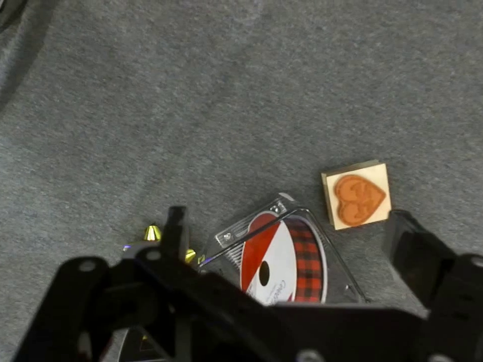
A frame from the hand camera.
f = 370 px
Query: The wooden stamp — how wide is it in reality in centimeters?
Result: 5.4cm.
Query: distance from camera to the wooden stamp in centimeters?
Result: 32.0cm.
